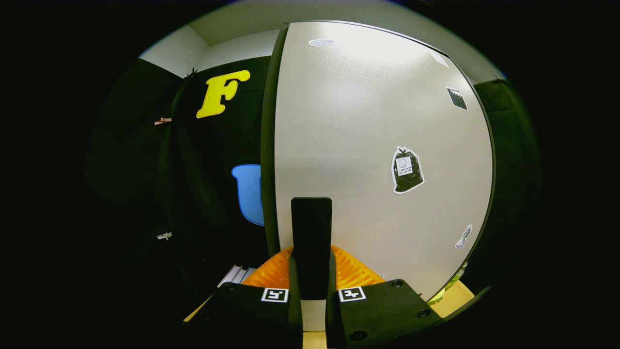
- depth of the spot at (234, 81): 21 inches.
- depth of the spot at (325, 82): 5 inches.
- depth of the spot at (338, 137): 5 inches.
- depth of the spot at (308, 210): 4 inches.
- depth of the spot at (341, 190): 5 inches.
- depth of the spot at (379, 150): 5 inches.
